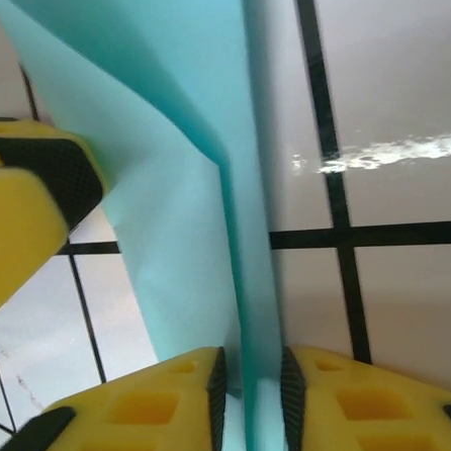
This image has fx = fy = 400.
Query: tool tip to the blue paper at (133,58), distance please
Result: 7.6 centimeters
